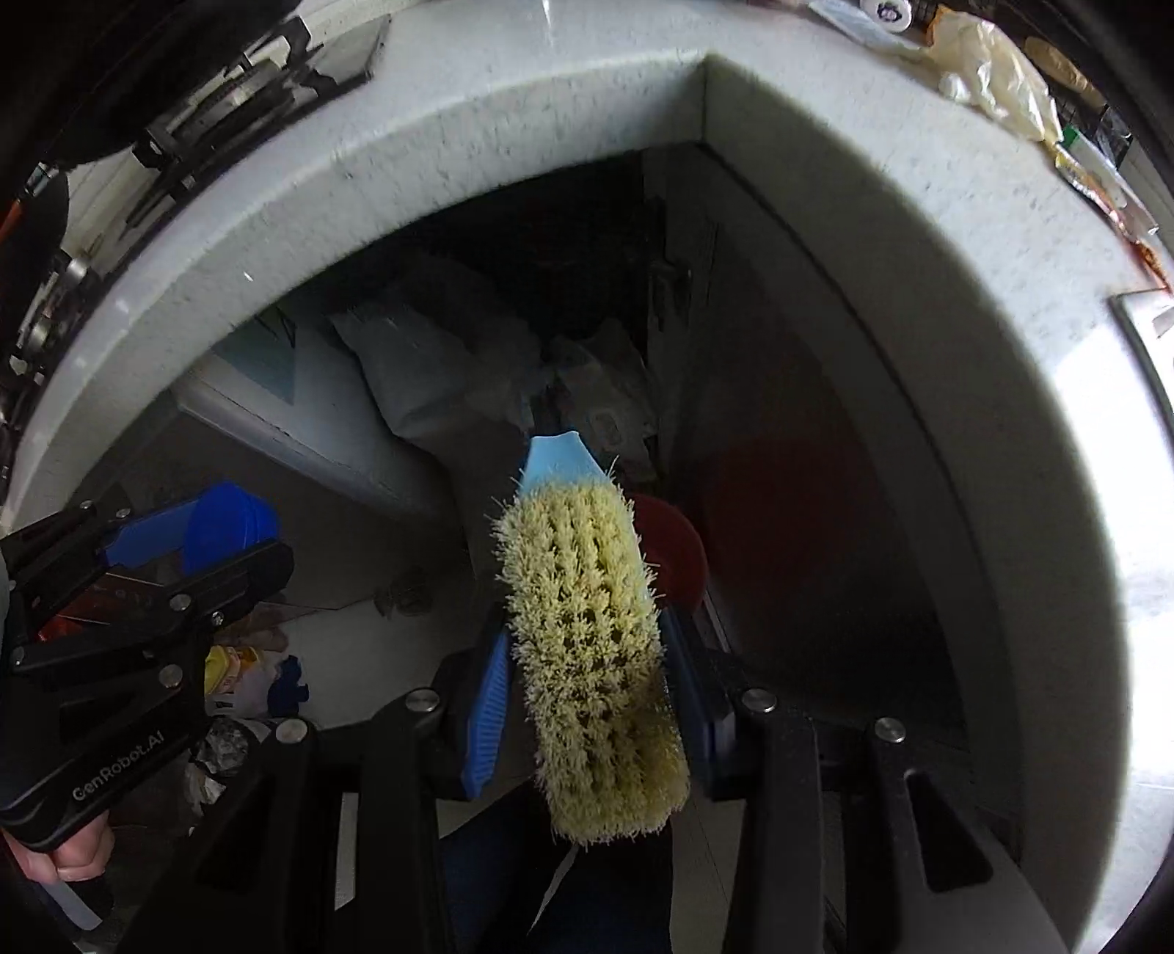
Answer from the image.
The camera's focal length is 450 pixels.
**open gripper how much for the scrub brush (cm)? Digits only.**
3.4

